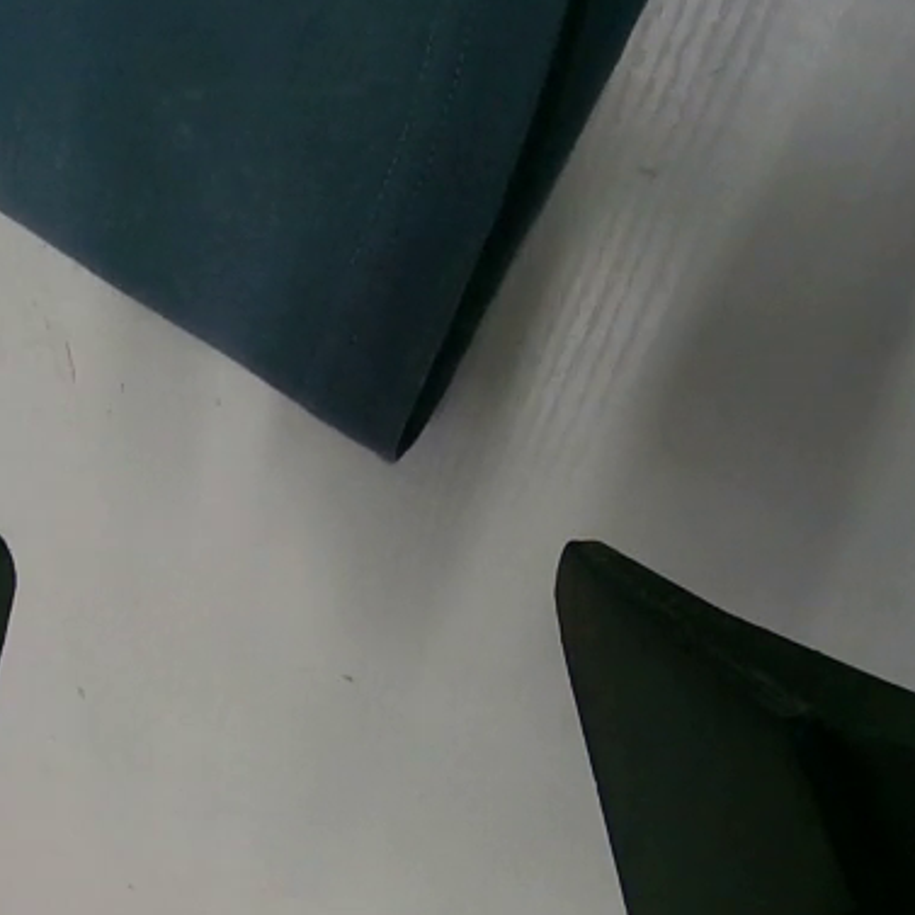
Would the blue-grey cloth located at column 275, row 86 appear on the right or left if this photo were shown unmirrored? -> Left
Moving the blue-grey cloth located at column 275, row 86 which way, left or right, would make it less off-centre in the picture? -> Right
